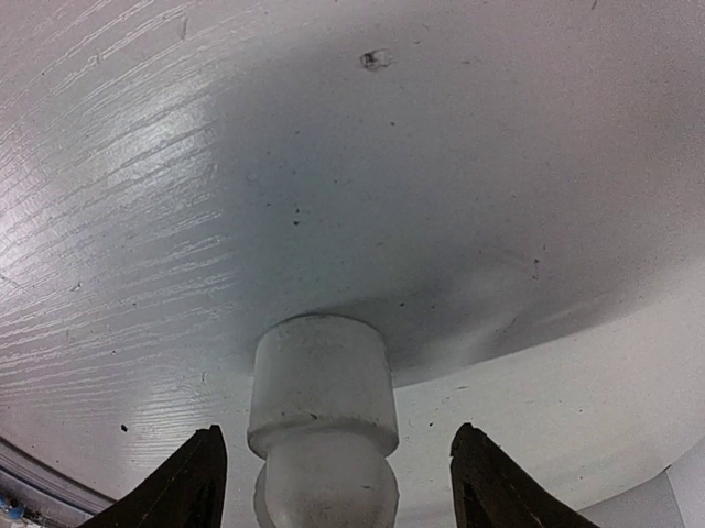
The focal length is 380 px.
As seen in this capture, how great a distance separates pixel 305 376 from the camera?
79mm

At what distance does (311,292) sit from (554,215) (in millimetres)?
60

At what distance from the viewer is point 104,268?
0.081 meters

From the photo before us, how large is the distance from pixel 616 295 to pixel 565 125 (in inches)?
2.60

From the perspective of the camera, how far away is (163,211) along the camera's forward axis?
72mm

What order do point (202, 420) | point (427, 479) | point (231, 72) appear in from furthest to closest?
point (427, 479), point (202, 420), point (231, 72)

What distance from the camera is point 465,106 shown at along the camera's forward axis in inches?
2.38

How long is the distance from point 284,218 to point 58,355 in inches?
4.17

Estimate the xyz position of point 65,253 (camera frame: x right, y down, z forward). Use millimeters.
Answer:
(-70, -1, 77)

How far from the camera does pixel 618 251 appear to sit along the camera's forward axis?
0.085 meters

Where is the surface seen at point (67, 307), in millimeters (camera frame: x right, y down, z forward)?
(-81, 15, 89)

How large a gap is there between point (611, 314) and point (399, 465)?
13.0 cm

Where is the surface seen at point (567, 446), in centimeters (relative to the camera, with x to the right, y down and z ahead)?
(14.4, 12.1, 18.9)

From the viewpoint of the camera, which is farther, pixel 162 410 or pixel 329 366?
pixel 162 410

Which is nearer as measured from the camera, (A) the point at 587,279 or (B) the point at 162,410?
(A) the point at 587,279

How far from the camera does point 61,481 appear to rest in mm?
229

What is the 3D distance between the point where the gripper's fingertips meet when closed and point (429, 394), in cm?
4.2

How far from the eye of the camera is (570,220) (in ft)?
0.254

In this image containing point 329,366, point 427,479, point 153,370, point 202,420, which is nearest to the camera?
point 329,366

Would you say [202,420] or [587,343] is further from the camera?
[202,420]

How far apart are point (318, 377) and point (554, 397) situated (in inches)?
4.67

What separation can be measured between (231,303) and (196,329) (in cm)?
1.6

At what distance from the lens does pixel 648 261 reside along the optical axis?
8.8cm

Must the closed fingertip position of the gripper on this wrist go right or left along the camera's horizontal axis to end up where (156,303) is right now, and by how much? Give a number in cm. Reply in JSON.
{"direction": "left", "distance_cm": 4.9}

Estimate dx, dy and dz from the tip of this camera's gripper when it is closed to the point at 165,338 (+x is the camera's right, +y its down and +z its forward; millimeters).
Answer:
(-51, -28, 5)

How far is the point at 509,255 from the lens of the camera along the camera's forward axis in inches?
3.29

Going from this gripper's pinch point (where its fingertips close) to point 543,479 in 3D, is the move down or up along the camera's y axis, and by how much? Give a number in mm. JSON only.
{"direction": "down", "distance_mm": 134}
